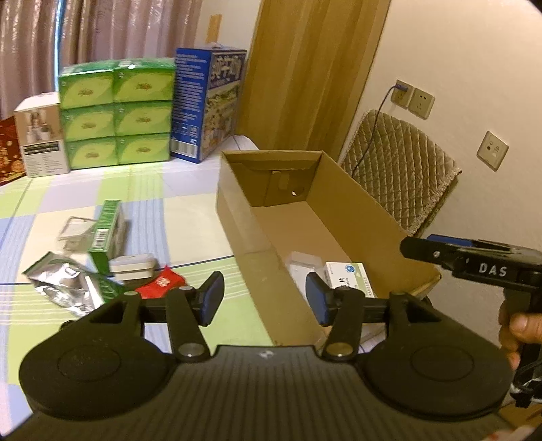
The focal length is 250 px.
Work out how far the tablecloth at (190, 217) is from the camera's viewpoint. 45.4cm
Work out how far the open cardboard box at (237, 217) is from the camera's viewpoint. 35.3cm
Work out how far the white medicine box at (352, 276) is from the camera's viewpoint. 38.5cm
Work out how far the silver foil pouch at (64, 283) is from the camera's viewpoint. 25.1cm
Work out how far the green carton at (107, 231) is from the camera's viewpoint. 31.5cm
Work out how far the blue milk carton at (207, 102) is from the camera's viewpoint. 50.9cm
